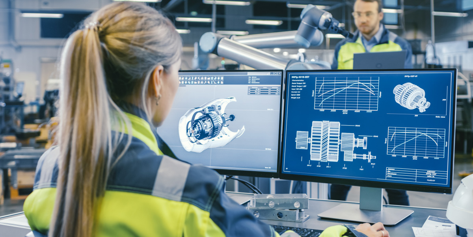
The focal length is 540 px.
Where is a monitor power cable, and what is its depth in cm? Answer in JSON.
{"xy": [246, 184], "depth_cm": 183.7}
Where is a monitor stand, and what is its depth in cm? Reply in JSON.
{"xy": [367, 209], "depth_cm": 163.5}
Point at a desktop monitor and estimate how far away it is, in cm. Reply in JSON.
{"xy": [370, 132], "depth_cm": 154.1}
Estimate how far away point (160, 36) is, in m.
1.182
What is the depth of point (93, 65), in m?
1.105
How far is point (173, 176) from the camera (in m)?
1.080
